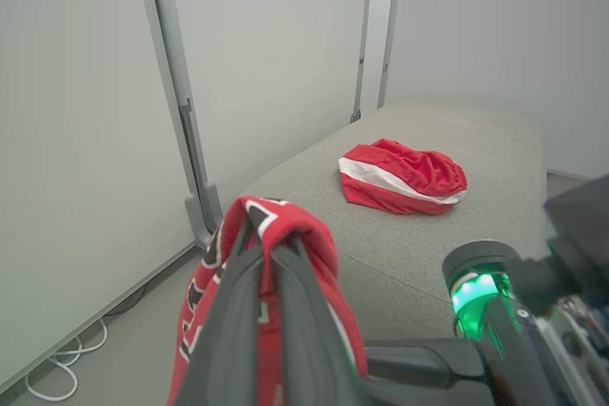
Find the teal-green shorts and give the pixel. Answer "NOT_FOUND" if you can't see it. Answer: NOT_FOUND
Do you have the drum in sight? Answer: No.
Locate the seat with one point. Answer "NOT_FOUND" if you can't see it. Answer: (480, 147)
